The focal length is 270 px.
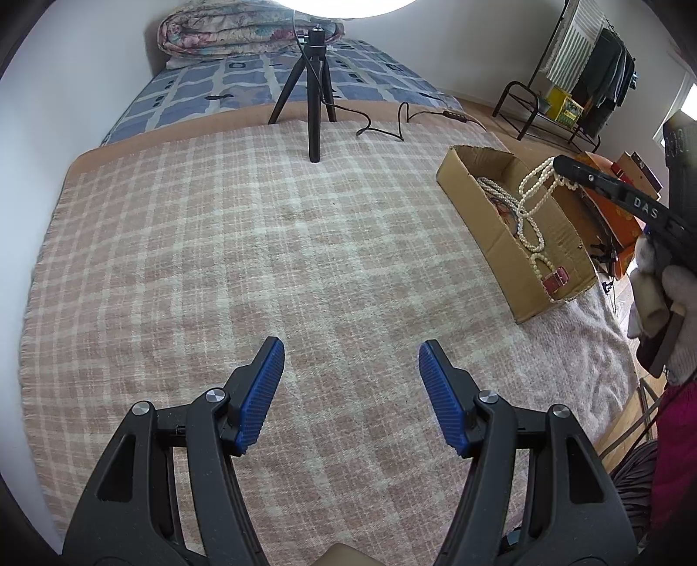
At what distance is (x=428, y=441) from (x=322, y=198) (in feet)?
0.957

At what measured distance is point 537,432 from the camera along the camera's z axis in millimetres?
58

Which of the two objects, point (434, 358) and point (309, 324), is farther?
point (309, 324)

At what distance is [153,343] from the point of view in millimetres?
197

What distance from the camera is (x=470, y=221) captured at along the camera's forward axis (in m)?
0.329

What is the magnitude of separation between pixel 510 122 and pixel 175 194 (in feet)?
6.801

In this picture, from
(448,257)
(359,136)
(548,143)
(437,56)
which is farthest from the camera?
(548,143)

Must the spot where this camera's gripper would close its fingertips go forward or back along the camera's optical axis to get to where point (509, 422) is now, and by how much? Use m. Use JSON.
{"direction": "back", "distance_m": 0.071}

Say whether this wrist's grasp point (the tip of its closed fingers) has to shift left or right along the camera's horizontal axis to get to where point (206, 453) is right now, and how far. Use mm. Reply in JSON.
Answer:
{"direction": "left", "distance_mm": 36}

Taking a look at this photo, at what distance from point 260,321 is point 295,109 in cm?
41.3

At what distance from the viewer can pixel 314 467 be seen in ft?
0.579

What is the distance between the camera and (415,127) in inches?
18.58

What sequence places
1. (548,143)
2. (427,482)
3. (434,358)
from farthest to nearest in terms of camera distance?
(548,143)
(427,482)
(434,358)

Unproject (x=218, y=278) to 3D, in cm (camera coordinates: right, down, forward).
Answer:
(-12.9, 0.4, 24.4)

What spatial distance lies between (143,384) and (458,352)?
12.06 inches

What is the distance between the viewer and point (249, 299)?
24.0cm

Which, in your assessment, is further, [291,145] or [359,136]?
[359,136]

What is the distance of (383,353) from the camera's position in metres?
0.236

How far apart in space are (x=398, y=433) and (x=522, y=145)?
194.1cm

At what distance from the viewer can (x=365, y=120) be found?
0.450 metres

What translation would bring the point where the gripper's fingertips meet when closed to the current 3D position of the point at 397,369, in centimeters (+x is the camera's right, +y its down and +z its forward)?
(4.4, 5.1, 10.0)

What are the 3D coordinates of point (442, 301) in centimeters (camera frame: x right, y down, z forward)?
(9.9, 2.9, 27.3)

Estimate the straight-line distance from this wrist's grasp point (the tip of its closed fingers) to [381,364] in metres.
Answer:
0.114

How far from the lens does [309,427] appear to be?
193 mm

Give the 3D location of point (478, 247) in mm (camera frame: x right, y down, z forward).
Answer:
(170, -35, 324)

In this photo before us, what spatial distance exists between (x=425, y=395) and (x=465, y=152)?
0.341 m
